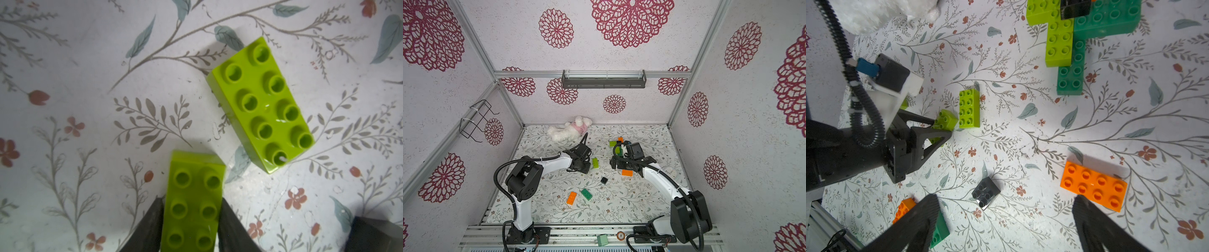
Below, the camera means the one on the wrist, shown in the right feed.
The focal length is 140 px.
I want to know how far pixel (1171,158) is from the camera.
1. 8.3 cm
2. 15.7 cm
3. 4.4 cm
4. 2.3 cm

2

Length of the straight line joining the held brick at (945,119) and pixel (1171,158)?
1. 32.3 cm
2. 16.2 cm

1

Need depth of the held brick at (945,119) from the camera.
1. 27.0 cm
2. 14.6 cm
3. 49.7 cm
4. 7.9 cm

1

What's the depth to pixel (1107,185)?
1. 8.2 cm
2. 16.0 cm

2

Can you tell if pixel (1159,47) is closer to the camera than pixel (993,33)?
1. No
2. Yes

2

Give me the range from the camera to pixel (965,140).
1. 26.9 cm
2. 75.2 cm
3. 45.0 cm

1

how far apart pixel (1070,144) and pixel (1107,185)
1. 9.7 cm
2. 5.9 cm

2

